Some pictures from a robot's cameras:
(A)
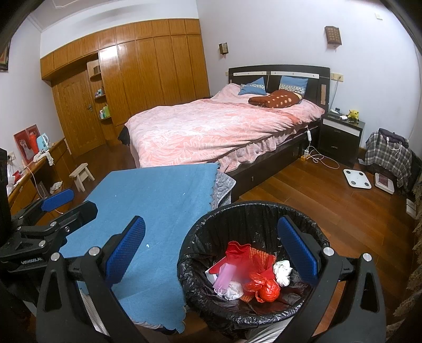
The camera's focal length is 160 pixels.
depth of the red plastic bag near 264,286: 27.8cm.
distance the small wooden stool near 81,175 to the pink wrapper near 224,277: 212.7cm.
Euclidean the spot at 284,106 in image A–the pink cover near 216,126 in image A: 92.4cm.
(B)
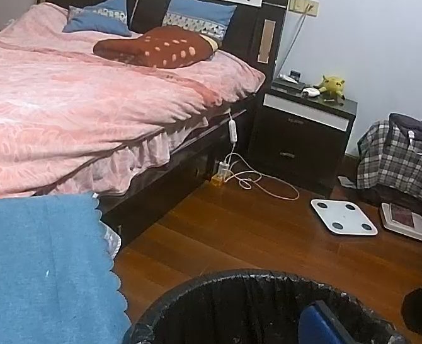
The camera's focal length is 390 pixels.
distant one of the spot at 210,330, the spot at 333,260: The spot at 333,260.
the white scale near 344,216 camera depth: 179.5cm.
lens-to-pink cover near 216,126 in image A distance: 103.9cm.
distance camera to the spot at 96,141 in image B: 100.8cm.
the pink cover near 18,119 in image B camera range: 87.3cm.
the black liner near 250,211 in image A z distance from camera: 43.9cm.
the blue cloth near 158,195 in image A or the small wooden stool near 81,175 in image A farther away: The small wooden stool.
